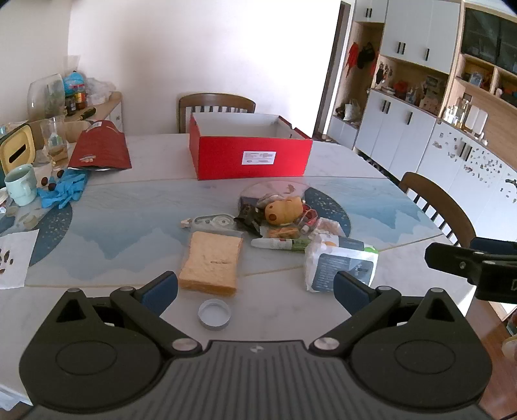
Quick one: depth of the correction tape, in centimeters? Just the number.
Answer:
41.8
Which of these is closer to the viewer: the white-and-grey packet or the red pouch?
Answer:
white-and-grey packet
Estimate the yellow plush toy's real width, not how big it looks in the image. (Unit: centimeters) Just the number.
Answer:
4.4
Depth reading at the yellow sponge, in centimeters? Just the number.
Answer:
33.7
Please tell me whether the open red box or the white lid is farther from the camera.
Answer:
open red box
